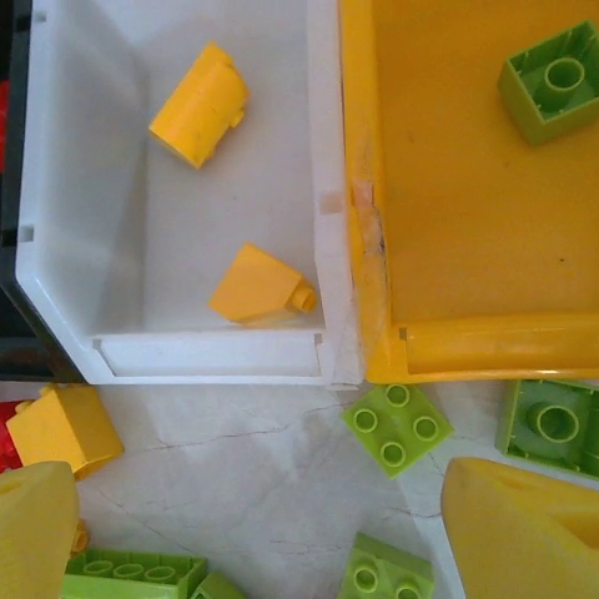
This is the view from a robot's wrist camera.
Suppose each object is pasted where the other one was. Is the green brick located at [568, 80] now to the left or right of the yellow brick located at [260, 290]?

Left

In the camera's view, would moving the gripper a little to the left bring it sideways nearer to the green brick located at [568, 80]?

No

